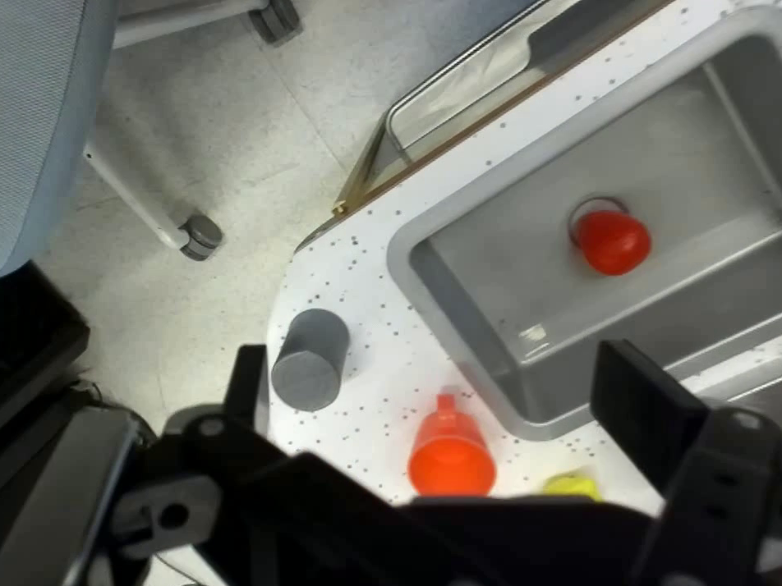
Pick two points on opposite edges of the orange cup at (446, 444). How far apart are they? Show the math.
Actual span ≈ 4.5 cm
Edge pixels: (414, 444), (485, 444)
Span in the image = 485 - 414 = 71 px
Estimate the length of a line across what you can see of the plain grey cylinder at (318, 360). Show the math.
Actual span ≈ 3.9 cm
Edge pixels: (279, 352), (342, 366)
Span in the image = sqrt((342 - 279)^2 + (366 - 352)^2) = 65 px
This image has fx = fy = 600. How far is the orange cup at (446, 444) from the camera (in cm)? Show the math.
Distance from the camera = focal length * actual span / span in the image = 600 * 4.5 / 71 = 38.0 cm
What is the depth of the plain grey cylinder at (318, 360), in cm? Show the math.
Distance from the camera = focal length * actual span / span in the image = 600 * 3.9 / 65 = 36.0 cm
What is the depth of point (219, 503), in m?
0.108
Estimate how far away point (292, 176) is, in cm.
95.7
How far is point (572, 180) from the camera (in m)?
0.415
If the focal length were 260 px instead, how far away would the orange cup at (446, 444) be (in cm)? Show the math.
Distance from the camera = focal length * actual span / span in the image = 260 * 4.5 / 71 = 16.5 cm
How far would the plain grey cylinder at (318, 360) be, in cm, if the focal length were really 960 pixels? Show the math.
Distance from the camera = focal length * actual span / span in the image = 960 * 3.9 / 65 = 57.6 cm
